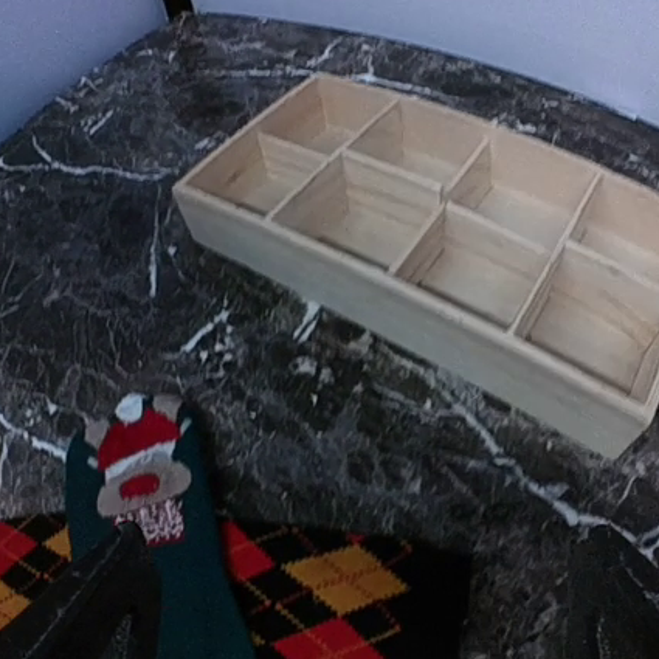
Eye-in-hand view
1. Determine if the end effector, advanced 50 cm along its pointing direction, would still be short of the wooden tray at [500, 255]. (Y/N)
N.
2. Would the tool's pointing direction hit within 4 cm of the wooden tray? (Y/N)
N.
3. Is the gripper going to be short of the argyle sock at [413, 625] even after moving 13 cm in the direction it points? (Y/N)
N.
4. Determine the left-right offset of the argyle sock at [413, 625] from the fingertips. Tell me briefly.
Something like 2.5 cm right.
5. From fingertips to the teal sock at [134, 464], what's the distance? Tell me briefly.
approx 22.2 cm
